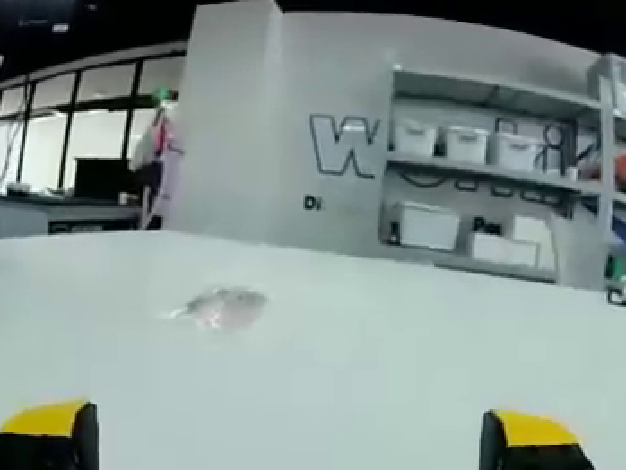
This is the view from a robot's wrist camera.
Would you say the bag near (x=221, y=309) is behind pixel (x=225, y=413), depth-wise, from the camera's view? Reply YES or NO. YES.
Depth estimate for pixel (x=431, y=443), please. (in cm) Somewhere near 20.4 cm.
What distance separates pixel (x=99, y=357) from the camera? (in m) Roughly 0.251 m.
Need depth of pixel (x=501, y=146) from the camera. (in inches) The camera is 86.6 in from pixel (x=501, y=146).
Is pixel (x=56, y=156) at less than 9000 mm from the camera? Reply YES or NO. YES.
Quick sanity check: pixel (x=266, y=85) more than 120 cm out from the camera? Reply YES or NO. YES.
